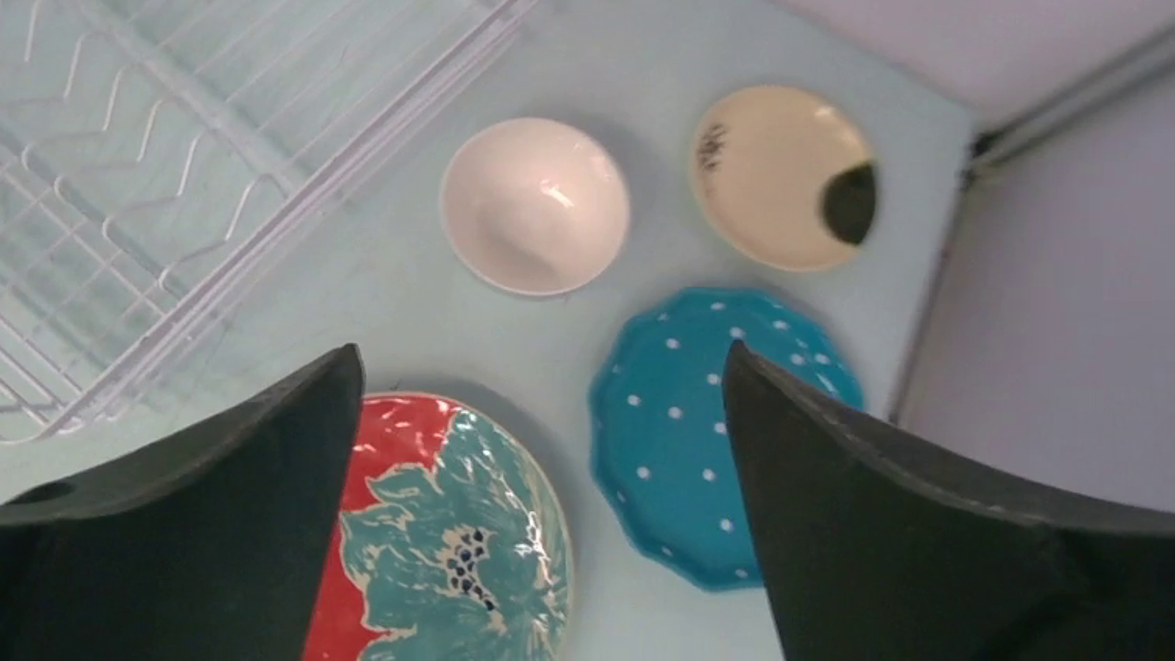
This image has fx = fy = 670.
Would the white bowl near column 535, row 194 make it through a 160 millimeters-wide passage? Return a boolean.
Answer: true
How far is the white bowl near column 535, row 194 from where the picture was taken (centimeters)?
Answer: roughly 46.9 centimeters
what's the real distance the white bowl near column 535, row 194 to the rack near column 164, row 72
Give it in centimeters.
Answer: roughly 27.3 centimeters
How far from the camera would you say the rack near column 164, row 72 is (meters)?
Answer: roughly 0.466 meters
